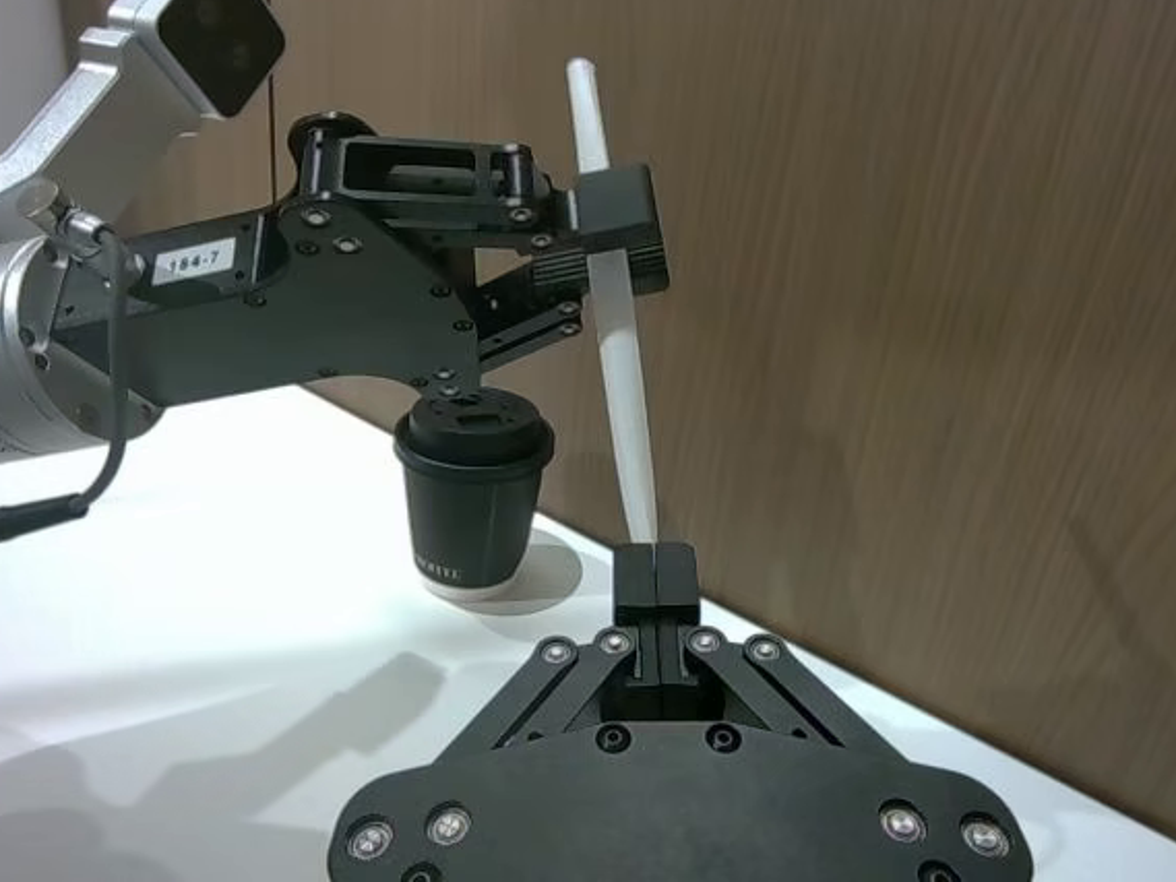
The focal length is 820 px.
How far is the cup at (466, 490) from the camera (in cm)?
45.2
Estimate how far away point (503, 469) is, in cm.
42.1
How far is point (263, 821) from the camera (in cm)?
32.5
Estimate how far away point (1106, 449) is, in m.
0.342
